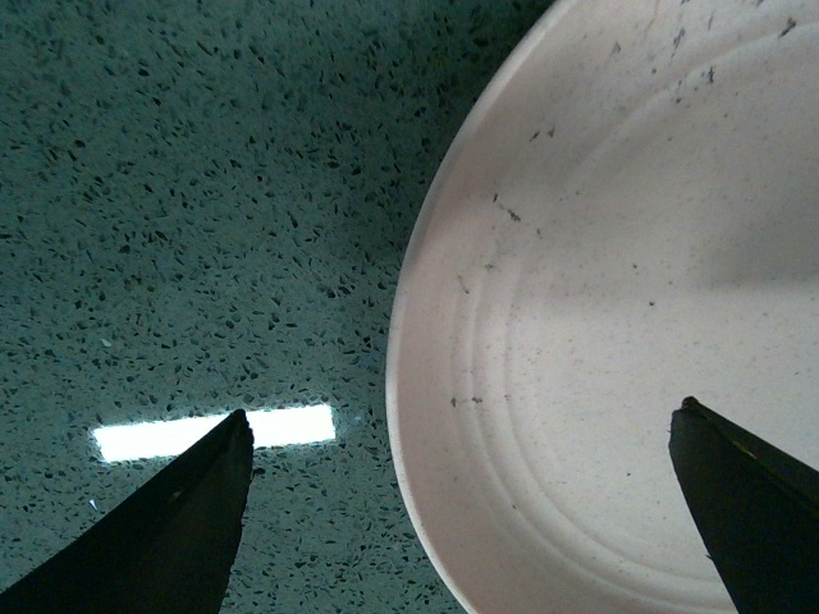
The alignment correction needed for the cream-beige round matte plate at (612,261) in the gripper's own frame is 4.3 cm right and 1.6 cm up.
Along where the gripper points, the separation between its tips and the cream-beige round matte plate is 4.3 cm.
